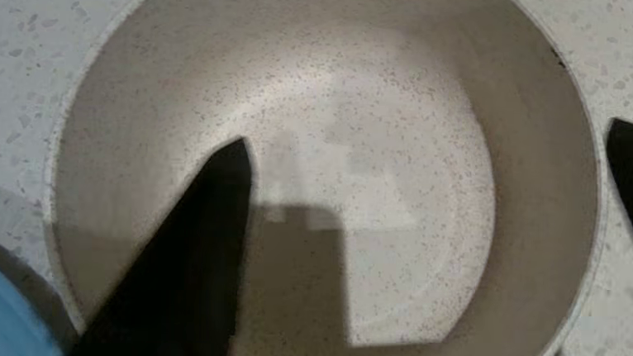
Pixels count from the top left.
cream-white bowl in view: Yes
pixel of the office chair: Can't see any office chair
3D distance between point (118, 228) and point (131, 131) (mm): 24
